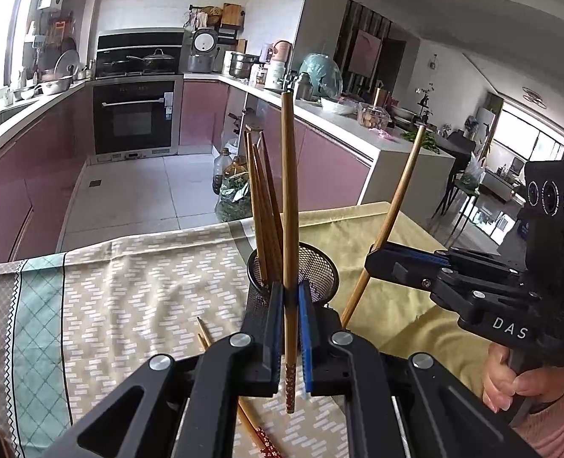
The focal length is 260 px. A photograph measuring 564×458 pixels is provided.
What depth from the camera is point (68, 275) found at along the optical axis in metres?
0.270

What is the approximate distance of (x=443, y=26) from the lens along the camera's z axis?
7.799 feet

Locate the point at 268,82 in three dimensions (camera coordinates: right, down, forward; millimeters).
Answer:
(-102, -1056, 1674)

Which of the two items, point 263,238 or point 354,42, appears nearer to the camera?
point 263,238

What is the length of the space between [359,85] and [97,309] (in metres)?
4.067

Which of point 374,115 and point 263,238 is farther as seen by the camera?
point 374,115

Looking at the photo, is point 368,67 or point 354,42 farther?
point 368,67

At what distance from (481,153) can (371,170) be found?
254.26 inches

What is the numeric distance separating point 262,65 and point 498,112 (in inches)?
258.66

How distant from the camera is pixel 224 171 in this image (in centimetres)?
171.3

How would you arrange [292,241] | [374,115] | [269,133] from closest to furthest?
[292,241] < [374,115] < [269,133]

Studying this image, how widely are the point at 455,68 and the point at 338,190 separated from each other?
542.0cm

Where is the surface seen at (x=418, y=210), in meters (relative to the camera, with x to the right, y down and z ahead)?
(0.650, -0.086, 1.127)

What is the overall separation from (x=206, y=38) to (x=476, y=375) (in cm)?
294.6

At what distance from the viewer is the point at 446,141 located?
2.073 m

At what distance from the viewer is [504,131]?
14.480 feet

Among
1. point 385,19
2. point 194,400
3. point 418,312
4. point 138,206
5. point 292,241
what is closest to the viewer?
point 194,400

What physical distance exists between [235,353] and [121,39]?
2.844 m

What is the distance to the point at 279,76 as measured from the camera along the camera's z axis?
5.352ft

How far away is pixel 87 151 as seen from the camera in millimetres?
1799

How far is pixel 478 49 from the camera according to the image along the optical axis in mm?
2511

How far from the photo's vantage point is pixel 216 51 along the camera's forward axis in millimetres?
2205

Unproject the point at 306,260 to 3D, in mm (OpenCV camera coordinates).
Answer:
(27, 35, 287)
